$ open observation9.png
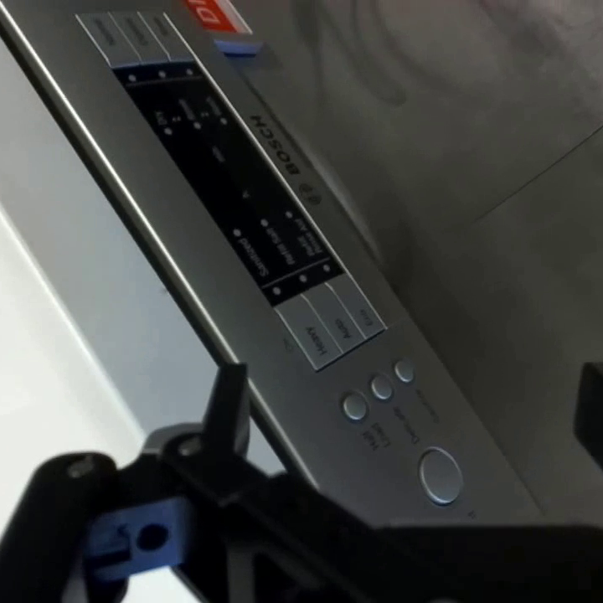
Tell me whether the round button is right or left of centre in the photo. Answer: right
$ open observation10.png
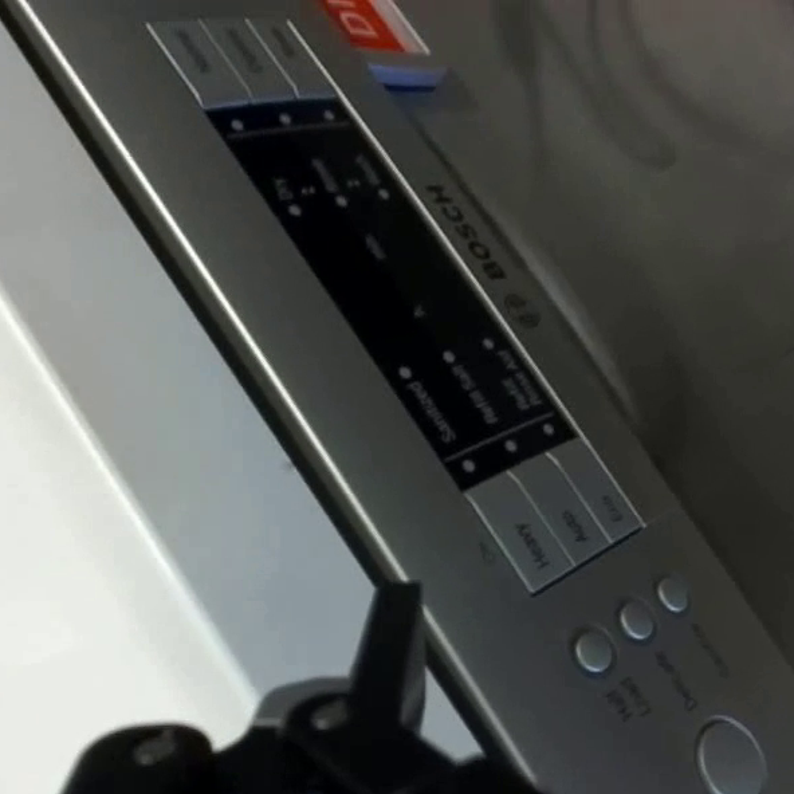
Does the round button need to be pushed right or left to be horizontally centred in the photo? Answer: left
